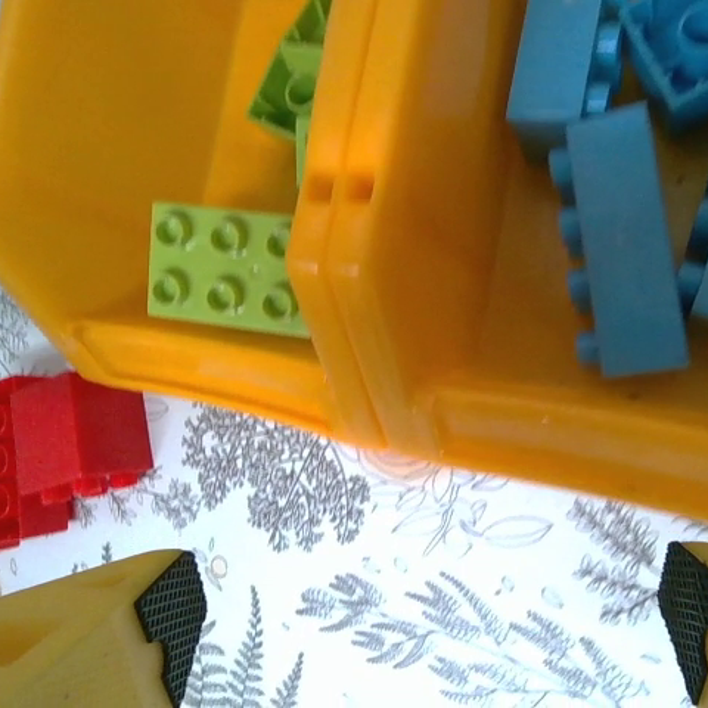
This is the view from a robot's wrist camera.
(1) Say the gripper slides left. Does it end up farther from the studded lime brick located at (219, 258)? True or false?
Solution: False
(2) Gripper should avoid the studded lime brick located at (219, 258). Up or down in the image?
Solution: Down
